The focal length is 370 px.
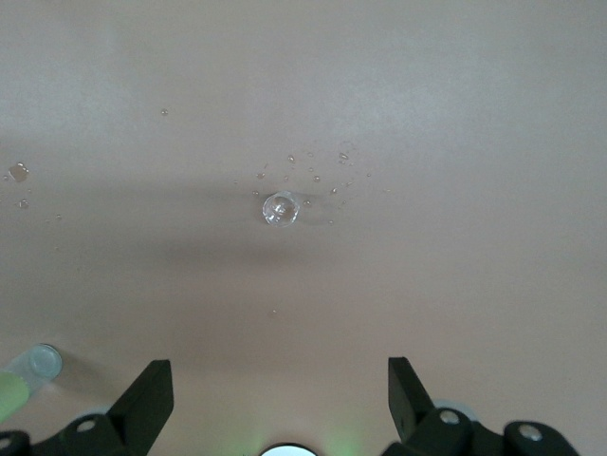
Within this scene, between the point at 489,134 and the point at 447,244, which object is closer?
the point at 489,134

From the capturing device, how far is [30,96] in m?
0.582

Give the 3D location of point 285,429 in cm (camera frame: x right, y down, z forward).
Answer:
(-4.0, 38.8, 70.7)

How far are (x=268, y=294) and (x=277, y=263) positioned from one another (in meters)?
0.058

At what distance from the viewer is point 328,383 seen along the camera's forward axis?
0.678 metres

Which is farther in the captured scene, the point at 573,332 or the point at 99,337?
the point at 99,337

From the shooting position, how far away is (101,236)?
2.074ft

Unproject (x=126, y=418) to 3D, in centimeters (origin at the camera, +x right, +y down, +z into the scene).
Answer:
(-5.6, 5.9, 11.3)

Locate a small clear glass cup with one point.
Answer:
(280,209)

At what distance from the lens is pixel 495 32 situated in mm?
527

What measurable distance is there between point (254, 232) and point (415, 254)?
0.271m

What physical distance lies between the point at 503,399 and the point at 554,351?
4.99 inches

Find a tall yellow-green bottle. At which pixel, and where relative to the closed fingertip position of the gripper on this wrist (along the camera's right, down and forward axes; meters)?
(29, 370), offset (-0.475, 0.187, 0.477)

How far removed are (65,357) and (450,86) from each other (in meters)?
0.828

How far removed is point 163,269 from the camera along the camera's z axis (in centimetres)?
64.1

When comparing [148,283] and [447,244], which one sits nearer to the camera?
[447,244]

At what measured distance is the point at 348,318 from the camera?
2.116 feet

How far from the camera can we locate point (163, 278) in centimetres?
64.5

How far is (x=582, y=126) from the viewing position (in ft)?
1.808
